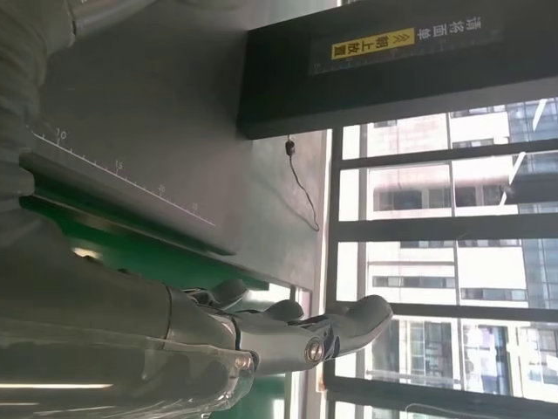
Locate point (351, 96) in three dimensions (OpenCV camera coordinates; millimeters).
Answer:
(78, -120, 398)

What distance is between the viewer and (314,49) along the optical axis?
436 millimetres

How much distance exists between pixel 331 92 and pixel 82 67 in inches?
9.69

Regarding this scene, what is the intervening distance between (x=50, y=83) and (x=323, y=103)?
26.1 centimetres

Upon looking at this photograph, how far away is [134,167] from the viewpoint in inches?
11.78

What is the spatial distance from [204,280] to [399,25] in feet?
1.203

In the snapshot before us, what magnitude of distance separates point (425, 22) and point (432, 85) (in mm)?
75

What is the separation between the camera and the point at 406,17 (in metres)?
0.396

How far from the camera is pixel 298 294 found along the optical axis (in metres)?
0.724

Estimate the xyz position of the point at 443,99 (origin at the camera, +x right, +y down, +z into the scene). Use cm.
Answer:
(16.1, -10.7, 36.3)

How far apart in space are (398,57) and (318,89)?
0.291 ft

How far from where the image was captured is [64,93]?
24.5 cm

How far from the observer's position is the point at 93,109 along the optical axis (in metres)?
0.265

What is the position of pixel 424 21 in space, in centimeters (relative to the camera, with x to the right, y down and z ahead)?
(15.1, -19.5, 38.6)

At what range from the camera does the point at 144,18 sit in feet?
1.021

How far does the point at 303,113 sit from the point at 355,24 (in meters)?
0.119

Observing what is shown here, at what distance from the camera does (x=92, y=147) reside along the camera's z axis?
264 millimetres

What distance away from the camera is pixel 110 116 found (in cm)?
27.8
